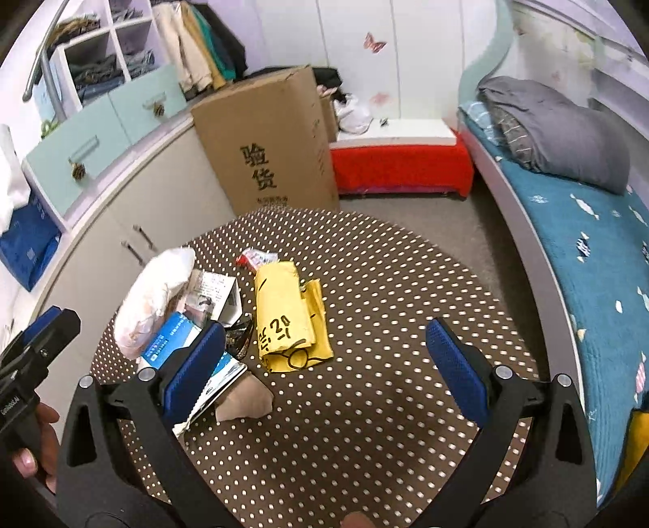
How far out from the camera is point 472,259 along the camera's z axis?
1.05 m

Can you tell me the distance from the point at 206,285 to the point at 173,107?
0.99 metres

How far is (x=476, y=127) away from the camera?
1066 mm

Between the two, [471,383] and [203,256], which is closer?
[471,383]

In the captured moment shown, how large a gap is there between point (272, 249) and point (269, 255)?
22mm

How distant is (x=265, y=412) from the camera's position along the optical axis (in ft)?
0.58

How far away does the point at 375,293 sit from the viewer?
0.25 metres

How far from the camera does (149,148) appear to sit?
0.72 m

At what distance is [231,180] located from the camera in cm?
101.7

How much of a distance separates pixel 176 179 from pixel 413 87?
52.32 inches

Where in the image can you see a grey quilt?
[556,130]

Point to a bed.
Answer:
[588,252]

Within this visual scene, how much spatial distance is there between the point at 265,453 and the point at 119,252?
2.341 ft

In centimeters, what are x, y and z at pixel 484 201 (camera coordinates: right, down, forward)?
(96.5, -29.8, 128.5)

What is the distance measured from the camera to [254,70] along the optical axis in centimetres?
114.2

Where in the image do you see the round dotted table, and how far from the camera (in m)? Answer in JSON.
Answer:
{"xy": [385, 427], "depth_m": 0.158}

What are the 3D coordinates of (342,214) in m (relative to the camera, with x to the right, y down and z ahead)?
(0.021, -0.048, 0.333)

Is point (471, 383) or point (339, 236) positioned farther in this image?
point (339, 236)

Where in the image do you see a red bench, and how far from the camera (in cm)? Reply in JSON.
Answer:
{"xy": [402, 163], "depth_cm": 120.5}

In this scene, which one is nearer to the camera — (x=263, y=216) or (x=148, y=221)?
(x=263, y=216)

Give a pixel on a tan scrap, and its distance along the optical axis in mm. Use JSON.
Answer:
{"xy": [243, 402], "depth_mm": 173}

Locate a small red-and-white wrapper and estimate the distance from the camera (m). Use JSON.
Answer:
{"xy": [256, 257], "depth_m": 0.293}

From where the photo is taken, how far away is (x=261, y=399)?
0.18 meters
